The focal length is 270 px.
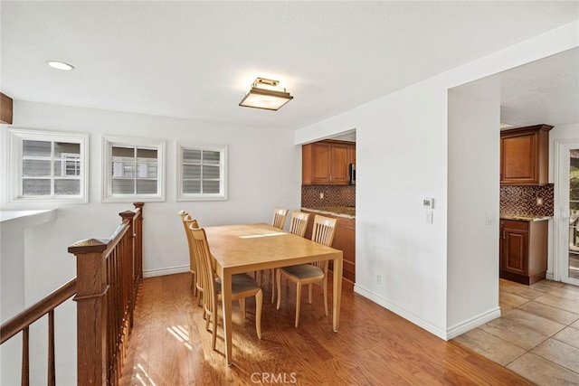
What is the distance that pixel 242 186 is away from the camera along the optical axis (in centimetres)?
464

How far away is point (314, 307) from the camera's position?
119 inches

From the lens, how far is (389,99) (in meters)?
2.99

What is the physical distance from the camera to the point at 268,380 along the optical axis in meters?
1.90

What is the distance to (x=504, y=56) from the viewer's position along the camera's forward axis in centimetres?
203

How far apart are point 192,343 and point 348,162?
413cm

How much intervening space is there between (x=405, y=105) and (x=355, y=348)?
7.64ft

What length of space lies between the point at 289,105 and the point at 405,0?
6.80ft

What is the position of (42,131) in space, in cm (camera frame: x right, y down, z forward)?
(-311, -78, 346)

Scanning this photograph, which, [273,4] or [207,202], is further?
[207,202]

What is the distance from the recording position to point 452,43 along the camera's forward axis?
1964 millimetres

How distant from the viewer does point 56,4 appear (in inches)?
62.1

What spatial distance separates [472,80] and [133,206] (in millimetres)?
4250

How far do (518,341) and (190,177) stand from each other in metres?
4.38

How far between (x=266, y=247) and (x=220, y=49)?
1.74m

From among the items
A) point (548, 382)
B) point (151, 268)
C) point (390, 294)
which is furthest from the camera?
point (151, 268)

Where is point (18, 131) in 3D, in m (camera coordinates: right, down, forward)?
(-3.33, -0.76, 3.37)

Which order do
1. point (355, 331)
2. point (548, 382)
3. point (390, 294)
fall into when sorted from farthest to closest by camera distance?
point (390, 294) → point (355, 331) → point (548, 382)

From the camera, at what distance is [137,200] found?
3938 mm

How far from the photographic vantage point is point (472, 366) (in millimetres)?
2037

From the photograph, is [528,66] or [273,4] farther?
[528,66]

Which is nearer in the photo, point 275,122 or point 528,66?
point 528,66

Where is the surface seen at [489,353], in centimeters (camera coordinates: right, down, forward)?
(161, 129, 220)
